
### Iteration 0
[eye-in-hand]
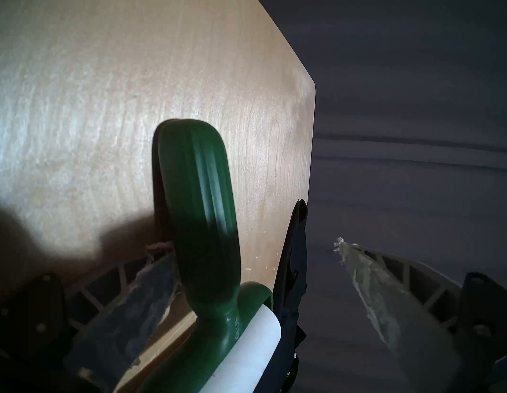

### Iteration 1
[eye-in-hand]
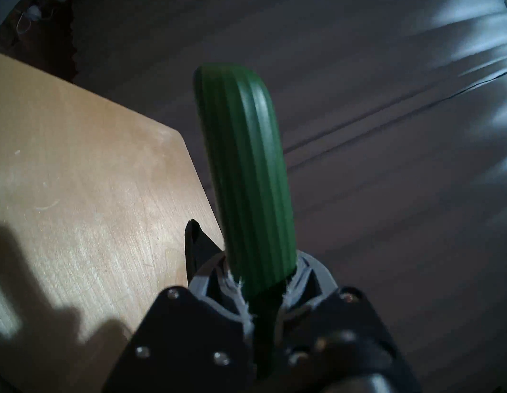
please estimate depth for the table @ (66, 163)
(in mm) 207 mm
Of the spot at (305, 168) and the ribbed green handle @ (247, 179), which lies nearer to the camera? the ribbed green handle @ (247, 179)
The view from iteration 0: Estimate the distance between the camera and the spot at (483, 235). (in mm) 735 mm
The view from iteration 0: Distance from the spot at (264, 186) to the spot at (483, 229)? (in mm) 1029 mm
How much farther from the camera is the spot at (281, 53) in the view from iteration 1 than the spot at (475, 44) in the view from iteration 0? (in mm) 393 mm
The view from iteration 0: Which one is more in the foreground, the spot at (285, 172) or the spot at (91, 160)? the spot at (91, 160)
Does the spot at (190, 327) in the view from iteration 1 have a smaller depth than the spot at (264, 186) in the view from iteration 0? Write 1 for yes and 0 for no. 1
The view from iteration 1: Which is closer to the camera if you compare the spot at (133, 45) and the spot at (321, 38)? the spot at (321, 38)
